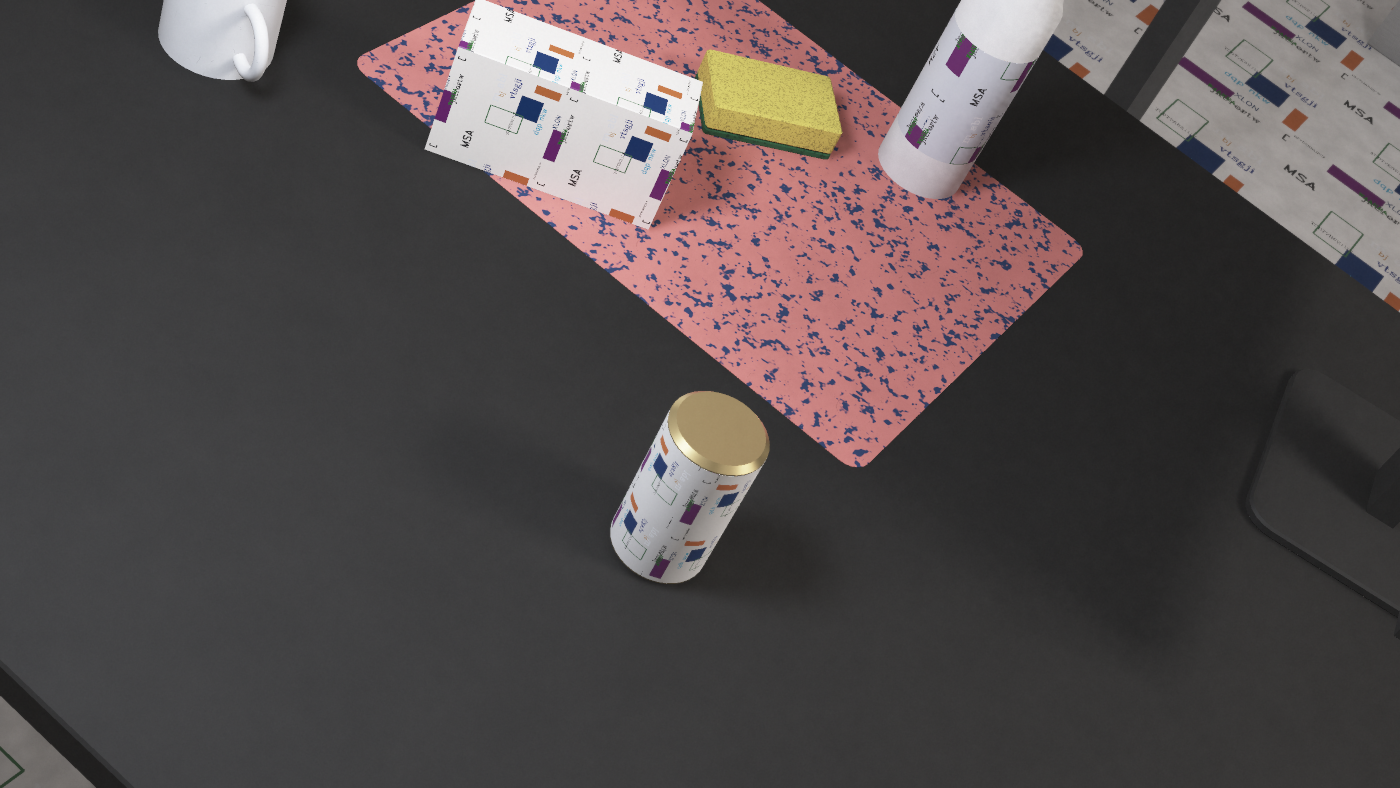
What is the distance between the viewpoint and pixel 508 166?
1.400 metres

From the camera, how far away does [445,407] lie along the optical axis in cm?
124.1

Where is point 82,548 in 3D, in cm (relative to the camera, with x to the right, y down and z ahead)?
(-35.3, 8.8, 107.5)

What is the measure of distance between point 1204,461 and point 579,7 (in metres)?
0.634

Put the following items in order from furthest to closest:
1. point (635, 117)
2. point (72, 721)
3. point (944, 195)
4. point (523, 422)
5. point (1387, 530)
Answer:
point (944, 195)
point (1387, 530)
point (635, 117)
point (523, 422)
point (72, 721)

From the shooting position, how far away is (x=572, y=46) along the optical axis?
1375mm

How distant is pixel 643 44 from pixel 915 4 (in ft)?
1.067

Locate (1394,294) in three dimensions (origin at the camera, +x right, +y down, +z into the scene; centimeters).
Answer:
(129.6, -18.6, 351.2)

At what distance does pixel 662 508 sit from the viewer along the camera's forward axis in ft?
3.792

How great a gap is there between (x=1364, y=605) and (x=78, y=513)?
936 millimetres

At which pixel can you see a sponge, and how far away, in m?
[768, 105], 1.531 m

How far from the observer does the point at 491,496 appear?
120.5 cm

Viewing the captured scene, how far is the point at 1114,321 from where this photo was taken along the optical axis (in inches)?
61.35

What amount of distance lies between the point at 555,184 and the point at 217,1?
0.273 metres

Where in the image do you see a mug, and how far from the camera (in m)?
[222, 36], 1.344 m

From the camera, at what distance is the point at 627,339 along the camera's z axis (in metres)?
1.343

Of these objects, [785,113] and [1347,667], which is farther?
[785,113]

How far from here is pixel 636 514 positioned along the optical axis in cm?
117.6

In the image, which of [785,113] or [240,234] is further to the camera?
[785,113]
